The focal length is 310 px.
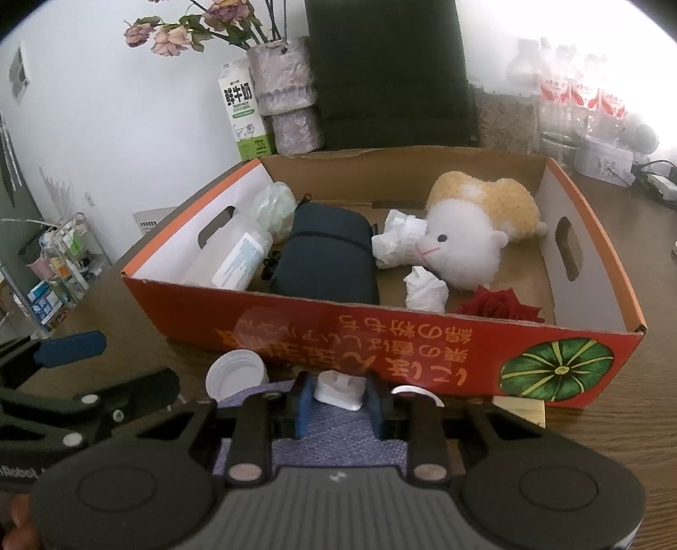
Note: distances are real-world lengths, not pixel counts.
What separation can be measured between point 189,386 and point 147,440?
0.545ft

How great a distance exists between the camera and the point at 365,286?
21.3 centimetres

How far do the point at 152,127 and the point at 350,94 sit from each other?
2.338 feet

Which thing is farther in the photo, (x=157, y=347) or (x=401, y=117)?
(x=401, y=117)

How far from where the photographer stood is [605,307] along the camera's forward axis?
12.6 centimetres

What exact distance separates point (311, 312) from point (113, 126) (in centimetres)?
122.0

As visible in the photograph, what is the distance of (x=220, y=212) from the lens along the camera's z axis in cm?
29.4

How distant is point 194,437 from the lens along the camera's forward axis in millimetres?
66

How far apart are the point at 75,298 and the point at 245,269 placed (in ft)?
6.23

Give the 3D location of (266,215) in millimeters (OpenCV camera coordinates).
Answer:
(-65, -81, 269)

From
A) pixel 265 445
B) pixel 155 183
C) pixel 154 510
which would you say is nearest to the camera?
pixel 154 510

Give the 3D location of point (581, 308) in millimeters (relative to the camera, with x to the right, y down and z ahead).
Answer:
(152, 2, 156)

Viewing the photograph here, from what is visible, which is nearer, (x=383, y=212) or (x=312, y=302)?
(x=312, y=302)

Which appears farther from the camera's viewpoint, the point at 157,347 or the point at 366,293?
the point at 157,347

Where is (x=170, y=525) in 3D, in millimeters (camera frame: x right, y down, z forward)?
(-28, 36, 37)

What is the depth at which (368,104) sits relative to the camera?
453 millimetres

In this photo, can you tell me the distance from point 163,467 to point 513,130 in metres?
0.56

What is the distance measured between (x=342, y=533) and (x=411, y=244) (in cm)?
20.4

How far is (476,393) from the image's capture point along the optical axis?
6.20 inches

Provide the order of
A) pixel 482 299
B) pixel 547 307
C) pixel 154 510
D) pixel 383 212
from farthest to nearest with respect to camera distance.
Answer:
pixel 383 212 → pixel 547 307 → pixel 482 299 → pixel 154 510

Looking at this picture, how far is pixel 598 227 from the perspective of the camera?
14.5 cm

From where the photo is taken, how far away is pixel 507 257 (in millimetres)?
244

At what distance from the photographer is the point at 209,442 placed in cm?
7.5
